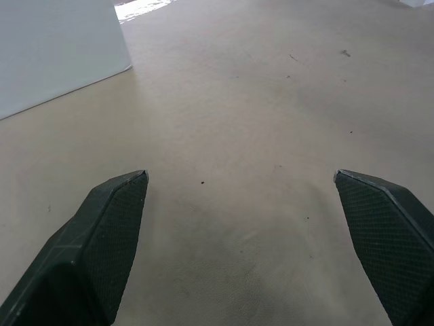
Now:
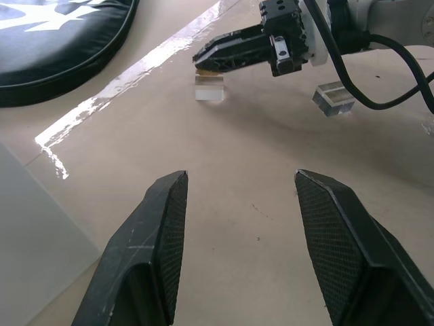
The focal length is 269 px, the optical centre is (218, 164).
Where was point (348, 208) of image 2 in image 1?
on the gripper
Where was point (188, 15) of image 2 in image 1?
out of view
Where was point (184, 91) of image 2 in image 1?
out of view
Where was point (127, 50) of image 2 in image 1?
out of view
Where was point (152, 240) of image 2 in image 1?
on the gripper
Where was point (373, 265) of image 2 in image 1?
on the gripper
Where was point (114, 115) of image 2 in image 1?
out of view
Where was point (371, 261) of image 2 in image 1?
on the gripper
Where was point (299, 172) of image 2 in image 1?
on the gripper
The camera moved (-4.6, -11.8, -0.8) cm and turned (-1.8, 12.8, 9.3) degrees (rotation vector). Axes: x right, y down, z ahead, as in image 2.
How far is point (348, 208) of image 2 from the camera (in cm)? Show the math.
In image 1: it moves with the camera, so can't triangulate
Estimated depth: about 6.9 cm
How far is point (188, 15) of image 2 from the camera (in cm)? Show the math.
In image 1: out of view, so can't triangulate
Estimated depth: about 35.3 cm
